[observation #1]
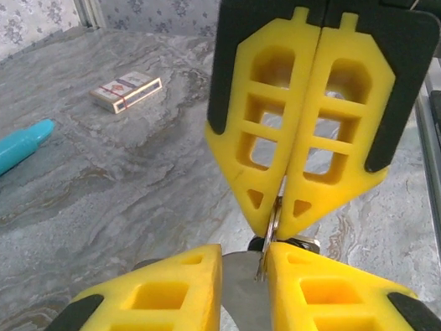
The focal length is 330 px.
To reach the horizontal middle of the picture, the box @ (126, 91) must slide right.
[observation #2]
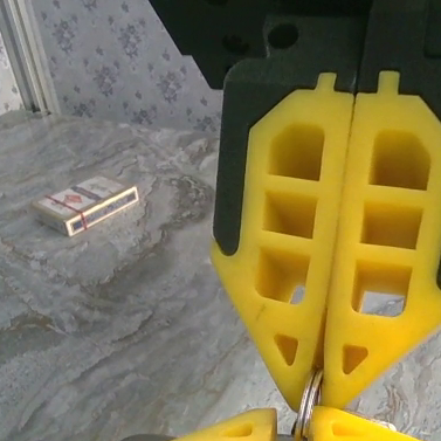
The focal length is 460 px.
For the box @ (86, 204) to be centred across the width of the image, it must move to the right.
